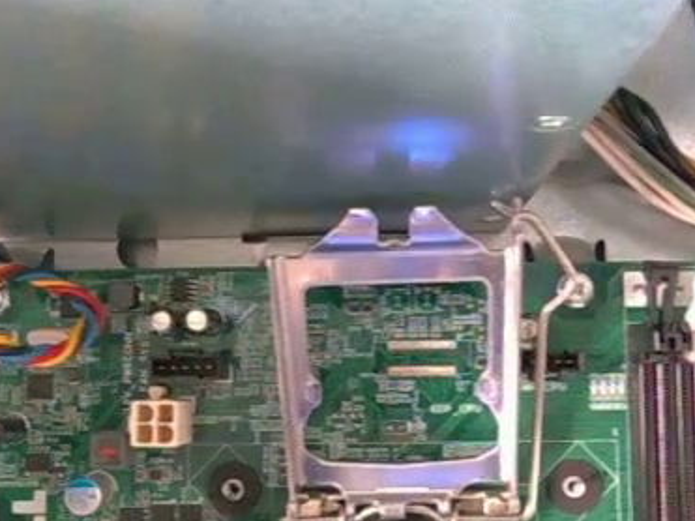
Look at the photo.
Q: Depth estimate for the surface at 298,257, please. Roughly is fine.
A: 14 cm
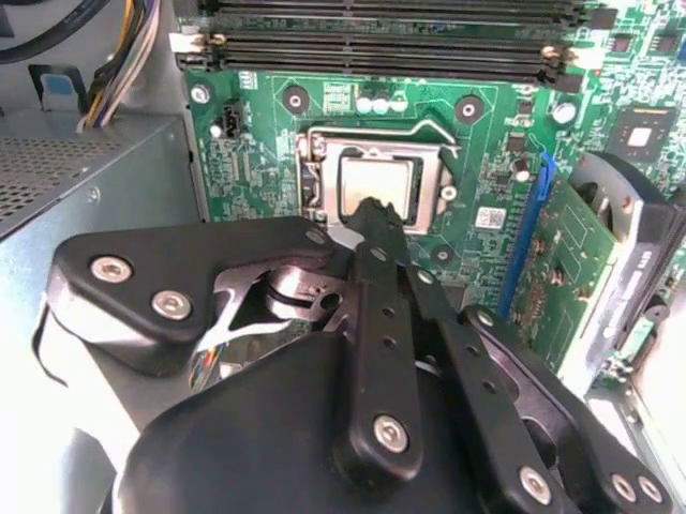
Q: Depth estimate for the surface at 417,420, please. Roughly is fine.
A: 7 cm
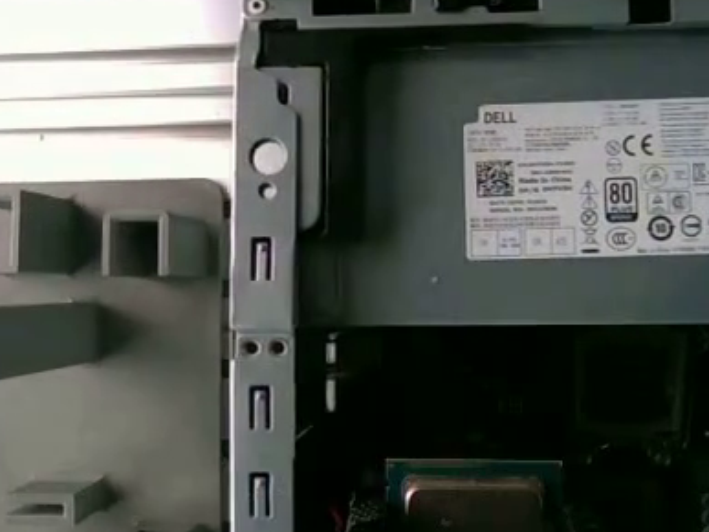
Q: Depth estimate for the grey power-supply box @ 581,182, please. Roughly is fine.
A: 19 cm
